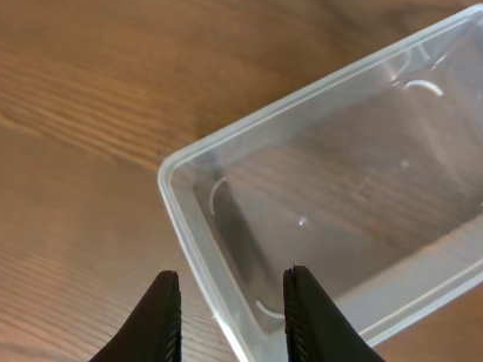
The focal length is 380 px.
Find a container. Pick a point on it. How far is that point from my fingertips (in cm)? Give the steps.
Where the fingertips would meet: pixel (248, 286), depth ≈ 9.5 cm
Container: pixel (411, 172), depth ≈ 38.8 cm
Forward = object depth − fingertip depth = 38.8 − 9.5 = 29.3 cm
Right of the fingertips ≈ 16.4 cm
Down from the fingertips ≈ -1.2 cm
Total distance = √(forward² + right² + down²) = √(29.3² + 16.4² + (-1.2)²) = 33.6 cm
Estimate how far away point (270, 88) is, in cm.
40.3
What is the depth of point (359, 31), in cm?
42.0
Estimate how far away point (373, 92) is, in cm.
40.4
